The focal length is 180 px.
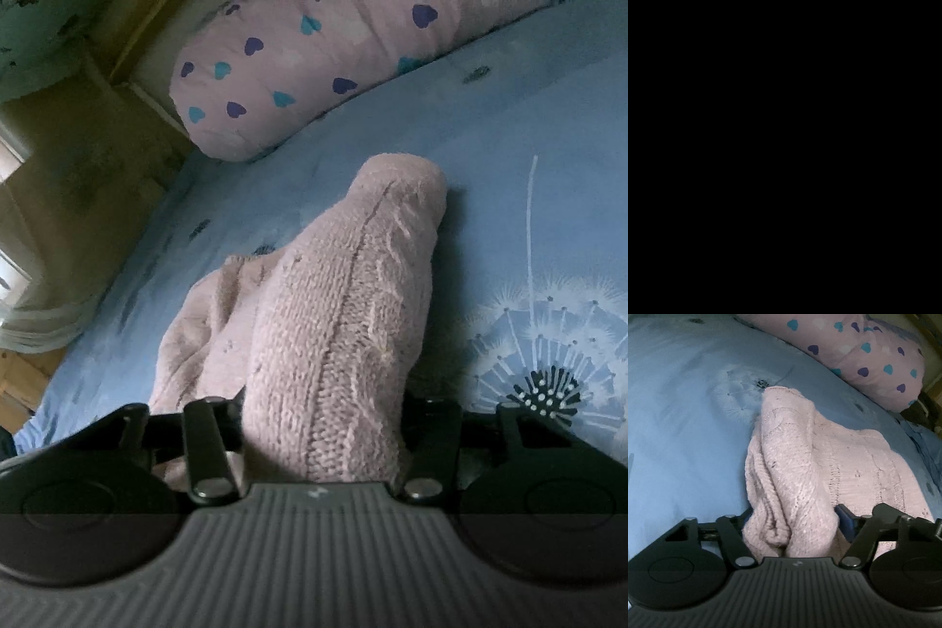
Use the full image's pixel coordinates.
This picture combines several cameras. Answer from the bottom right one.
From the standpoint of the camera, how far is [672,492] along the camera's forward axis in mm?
132

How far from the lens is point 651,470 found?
12.9cm

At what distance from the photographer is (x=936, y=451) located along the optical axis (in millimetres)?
625

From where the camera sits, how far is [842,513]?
0.126 m

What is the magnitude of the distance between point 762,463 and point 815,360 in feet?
1.870

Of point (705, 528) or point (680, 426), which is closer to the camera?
point (705, 528)

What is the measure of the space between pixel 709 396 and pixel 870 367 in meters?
0.582

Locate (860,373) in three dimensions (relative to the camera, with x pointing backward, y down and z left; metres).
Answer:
(-0.550, -0.358, -0.272)

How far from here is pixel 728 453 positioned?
0.597ft

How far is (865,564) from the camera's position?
0.058m

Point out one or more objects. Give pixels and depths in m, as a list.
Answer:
- pink knitted sweater (798, 468): 0.129 m
- blue bedsheet (673, 439): 0.156 m

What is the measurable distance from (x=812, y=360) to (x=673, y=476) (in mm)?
580

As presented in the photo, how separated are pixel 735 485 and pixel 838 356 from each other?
23.23 inches

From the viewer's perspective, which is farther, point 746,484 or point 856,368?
point 856,368

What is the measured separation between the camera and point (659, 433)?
150mm

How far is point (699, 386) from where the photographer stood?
0.210 m

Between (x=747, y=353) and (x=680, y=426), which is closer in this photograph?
(x=680, y=426)

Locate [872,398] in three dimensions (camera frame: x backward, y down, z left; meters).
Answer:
(-0.641, -0.304, -0.358)
